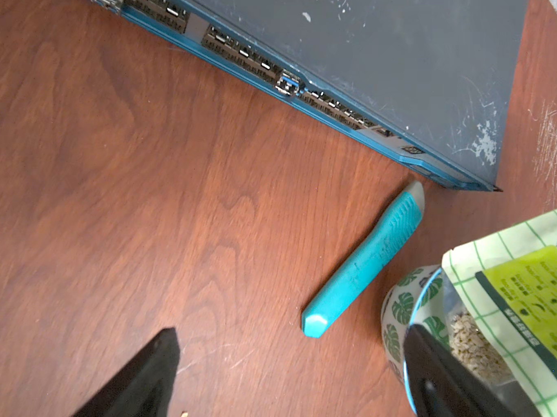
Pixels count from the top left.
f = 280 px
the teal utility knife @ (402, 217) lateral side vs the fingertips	right
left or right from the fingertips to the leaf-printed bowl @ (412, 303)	right
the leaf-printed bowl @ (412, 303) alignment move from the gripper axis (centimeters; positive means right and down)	[8.7, 7.8]
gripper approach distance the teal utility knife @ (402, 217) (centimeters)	13.7
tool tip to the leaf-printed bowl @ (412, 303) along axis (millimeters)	79
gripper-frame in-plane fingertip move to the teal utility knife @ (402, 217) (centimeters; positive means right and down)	[9.4, 4.7]
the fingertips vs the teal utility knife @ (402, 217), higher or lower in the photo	lower
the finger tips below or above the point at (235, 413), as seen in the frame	above
